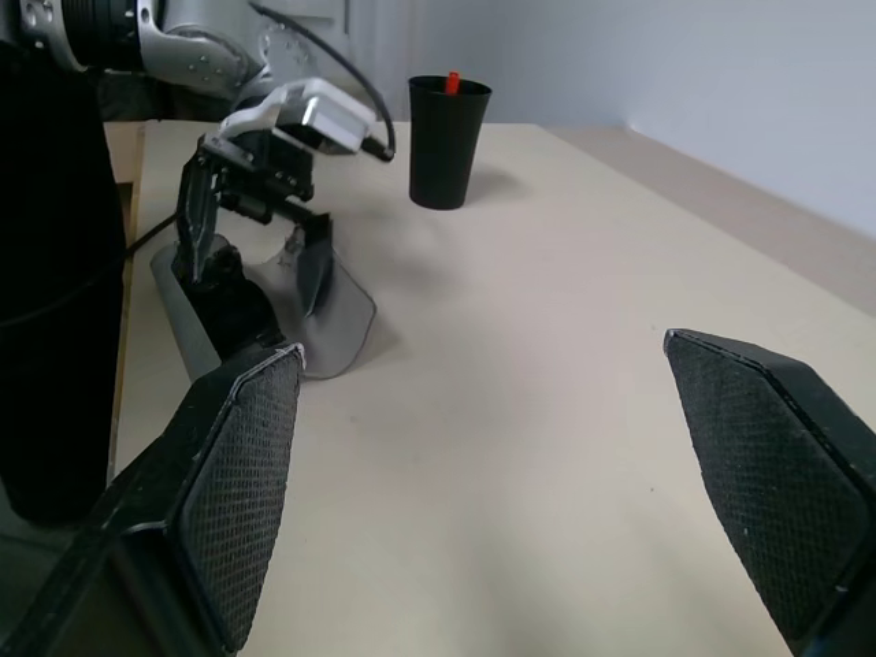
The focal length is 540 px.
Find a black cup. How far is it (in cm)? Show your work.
Pixel: (448, 143)
Edges: (412, 143), (477, 143)
Size in pixels = 477 − 412 = 65 px
True size ≈ 6.6 cm
Depth = focal length × true size ÷ size in pixels = 540 × 6.6 ÷ 65 = 54.8 cm
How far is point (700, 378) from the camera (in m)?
0.09
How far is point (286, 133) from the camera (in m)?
0.31
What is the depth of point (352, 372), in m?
0.34
